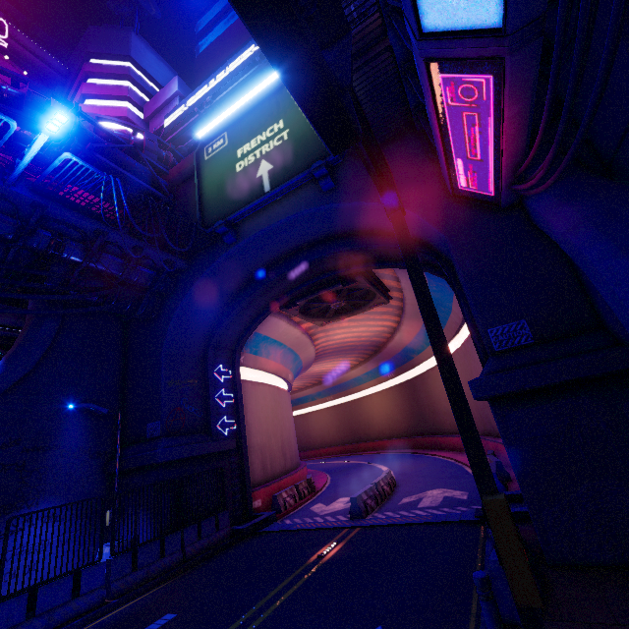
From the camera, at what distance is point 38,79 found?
26.2 metres

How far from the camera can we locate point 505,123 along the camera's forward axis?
244 inches

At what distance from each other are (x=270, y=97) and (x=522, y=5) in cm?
1251

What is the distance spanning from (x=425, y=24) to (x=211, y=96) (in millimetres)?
18800

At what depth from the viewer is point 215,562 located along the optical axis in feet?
37.1

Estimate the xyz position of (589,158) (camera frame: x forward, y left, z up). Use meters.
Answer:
(8.28, -7.23, 4.10)

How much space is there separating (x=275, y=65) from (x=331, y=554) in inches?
480

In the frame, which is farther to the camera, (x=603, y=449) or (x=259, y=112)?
(x=259, y=112)

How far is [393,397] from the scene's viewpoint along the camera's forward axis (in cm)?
4081

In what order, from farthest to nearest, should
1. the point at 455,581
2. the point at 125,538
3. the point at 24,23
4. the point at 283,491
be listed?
1. the point at 24,23
2. the point at 283,491
3. the point at 125,538
4. the point at 455,581

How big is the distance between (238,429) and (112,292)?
31.2 feet

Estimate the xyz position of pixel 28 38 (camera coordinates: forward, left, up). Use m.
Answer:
(25.20, 22.88, 22.09)

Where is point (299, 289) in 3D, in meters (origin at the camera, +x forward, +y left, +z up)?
(17.75, 0.86, 1.41)

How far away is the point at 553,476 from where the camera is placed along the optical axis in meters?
6.84

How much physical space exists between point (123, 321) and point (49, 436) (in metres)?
6.28

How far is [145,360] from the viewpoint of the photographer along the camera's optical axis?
609 inches

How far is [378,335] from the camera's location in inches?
1277

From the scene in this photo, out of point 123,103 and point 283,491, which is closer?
point 283,491

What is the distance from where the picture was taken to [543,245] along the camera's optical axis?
833 cm

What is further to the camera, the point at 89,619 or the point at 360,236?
the point at 360,236

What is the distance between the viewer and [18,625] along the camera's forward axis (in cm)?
769

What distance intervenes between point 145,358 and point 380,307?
16.6m

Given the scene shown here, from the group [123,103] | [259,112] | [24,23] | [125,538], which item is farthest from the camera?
[24,23]
